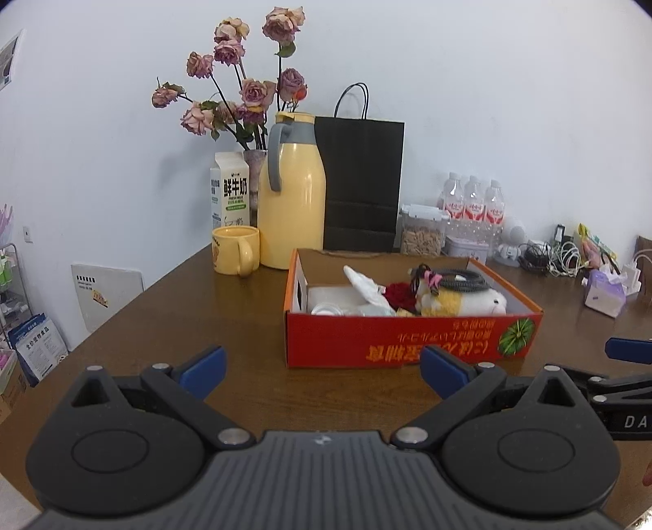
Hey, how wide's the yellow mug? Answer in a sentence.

The width of the yellow mug is 0.095 metres.

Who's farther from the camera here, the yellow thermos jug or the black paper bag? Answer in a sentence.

Of the yellow thermos jug and the black paper bag, the one farther from the camera is the black paper bag.

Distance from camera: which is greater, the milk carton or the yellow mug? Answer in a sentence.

When the milk carton and the yellow mug are compared by camera distance, the farther is the milk carton.

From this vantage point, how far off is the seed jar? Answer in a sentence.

Measured from the camera, the seed jar is 0.680 metres away.

